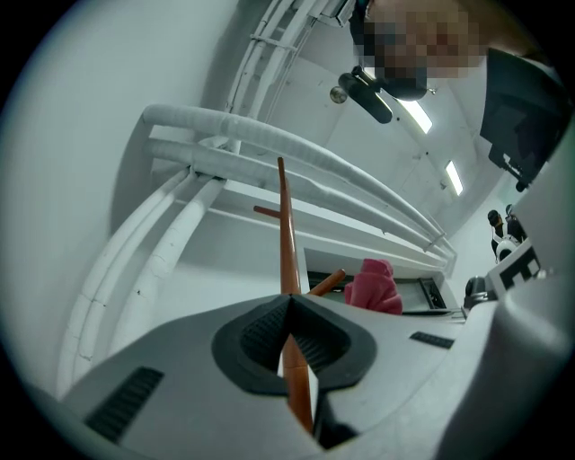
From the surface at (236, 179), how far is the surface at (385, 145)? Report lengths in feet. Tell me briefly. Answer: Estimated: 7.1 feet.
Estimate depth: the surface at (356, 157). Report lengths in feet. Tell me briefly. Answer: Around 5.6 feet.
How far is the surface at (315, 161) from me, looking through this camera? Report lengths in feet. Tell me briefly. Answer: Looks like 2.0 feet.
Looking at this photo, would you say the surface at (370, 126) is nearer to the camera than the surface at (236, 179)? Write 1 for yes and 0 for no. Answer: 0
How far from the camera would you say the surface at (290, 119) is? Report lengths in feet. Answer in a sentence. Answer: The depth is 4.5 feet.
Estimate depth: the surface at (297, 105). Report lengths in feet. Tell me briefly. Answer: 4.1 feet from the camera.
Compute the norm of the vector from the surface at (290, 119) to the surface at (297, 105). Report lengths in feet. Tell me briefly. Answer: Roughly 0.6 feet in a straight line.
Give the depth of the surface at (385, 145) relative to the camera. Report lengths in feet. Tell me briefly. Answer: Somewhere near 5.1 feet.
